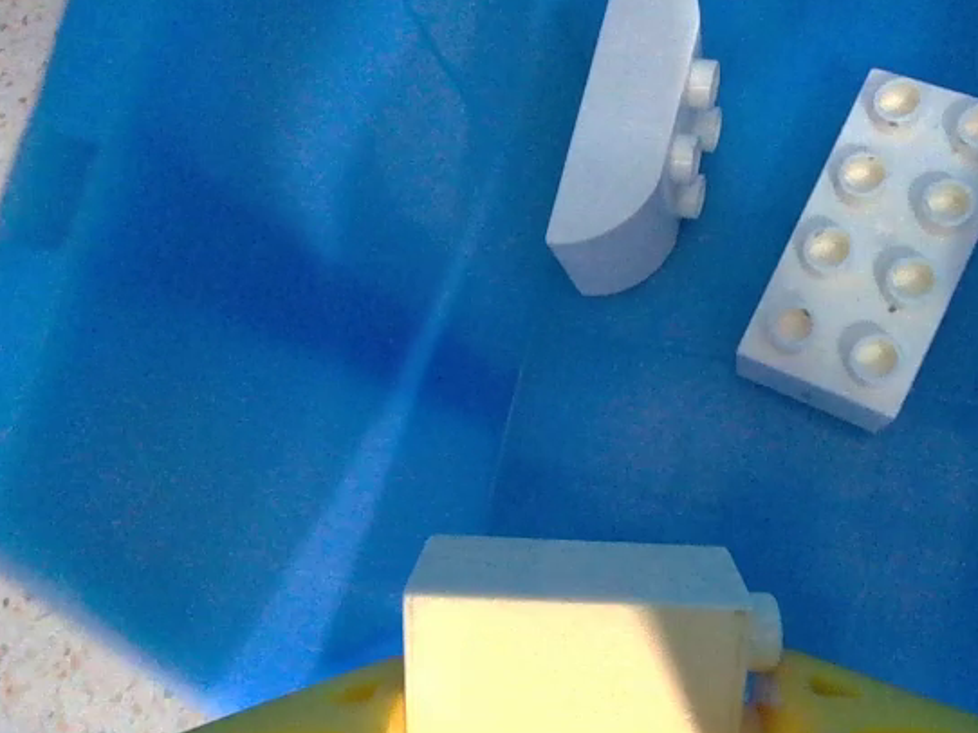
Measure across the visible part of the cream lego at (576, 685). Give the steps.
Real size ≈ 3.8 cm
Opposite edges: (405, 681), (747, 690)
Size in pixels = √((747 - 405)² + (690 - 681)²) = 342 px
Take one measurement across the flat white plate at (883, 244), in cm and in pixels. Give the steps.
Real size ≈ 3.2 cm
Opposite edges: (804, 207), (960, 278)
Size in pixels = √((960 - 804)² + (278 - 207)²) = 171 px
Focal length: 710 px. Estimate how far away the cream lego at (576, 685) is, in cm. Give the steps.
Depth = focal length × real size / size in pixels = 710 × 3.8 / 342 = 7.9 cm
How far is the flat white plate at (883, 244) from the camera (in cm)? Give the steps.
Depth = focal length × real size / size in pixels = 710 × 3.2 / 171 = 13.3 cm
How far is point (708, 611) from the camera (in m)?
0.08
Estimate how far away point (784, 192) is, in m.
0.16
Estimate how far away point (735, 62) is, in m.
0.17
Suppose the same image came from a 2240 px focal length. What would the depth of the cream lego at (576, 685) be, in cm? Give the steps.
Depth = focal length × real size / size in pixels = 2240 × 3.8 / 342 = 24.9 cm
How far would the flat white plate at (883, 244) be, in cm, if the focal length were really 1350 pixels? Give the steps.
Depth = focal length × real size / size in pixels = 1350 × 3.2 / 171 = 25.3 cm
